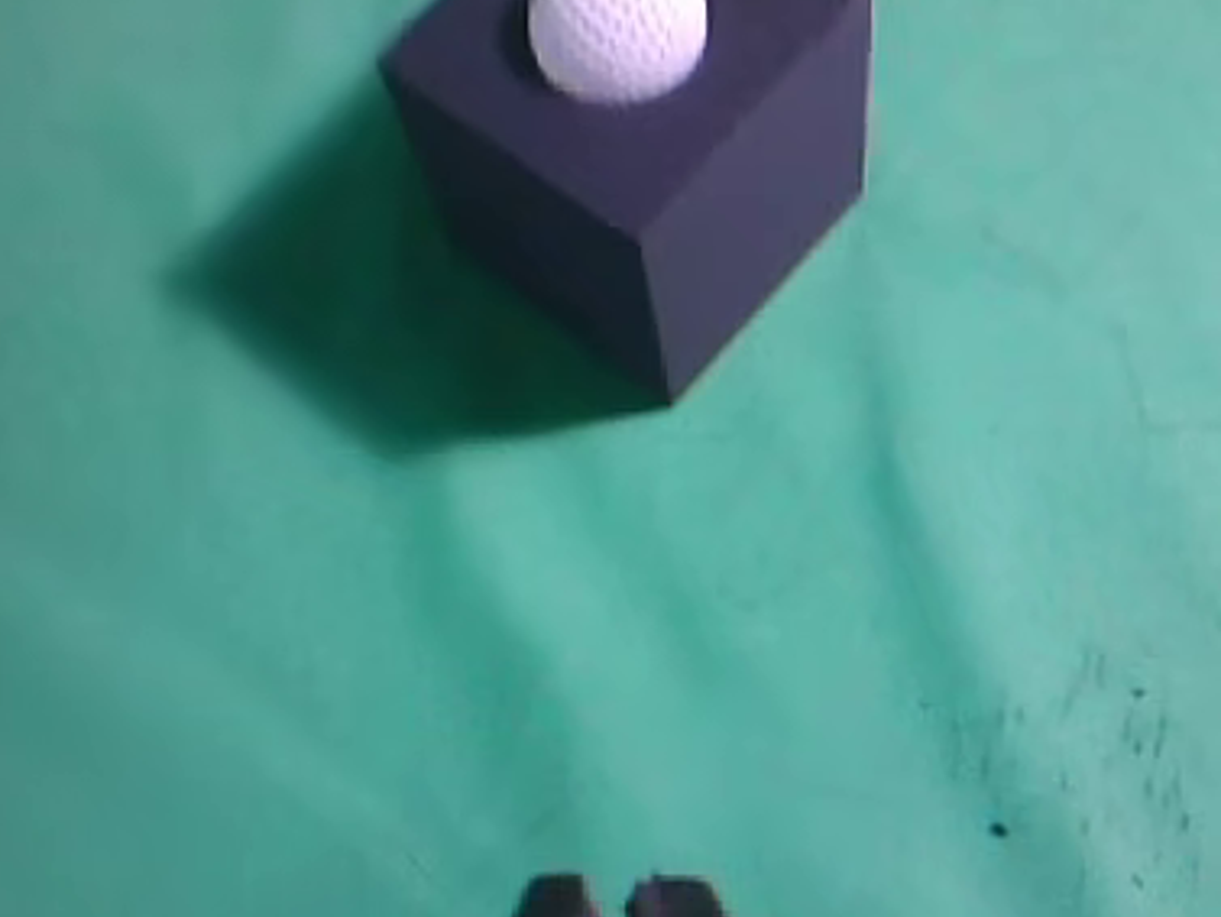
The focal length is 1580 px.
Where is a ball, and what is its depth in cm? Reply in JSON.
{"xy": [616, 8], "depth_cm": 35.0}
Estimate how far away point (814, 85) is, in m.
0.365
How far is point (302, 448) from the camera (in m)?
0.428
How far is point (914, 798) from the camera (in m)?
0.374
